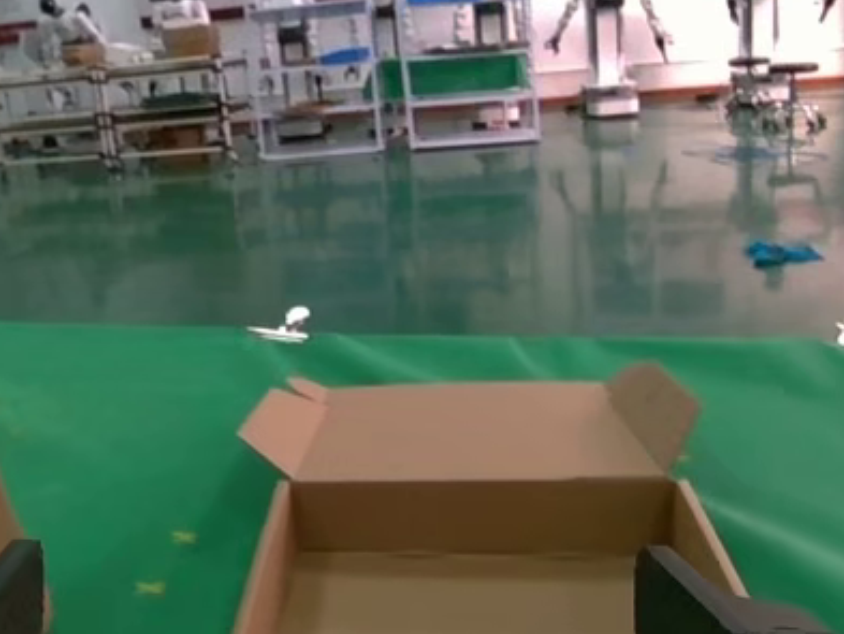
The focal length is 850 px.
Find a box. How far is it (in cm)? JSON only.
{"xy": [458, 529], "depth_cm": 51.5}
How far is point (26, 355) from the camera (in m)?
0.890
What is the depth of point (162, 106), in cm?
551.9
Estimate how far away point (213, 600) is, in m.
0.494
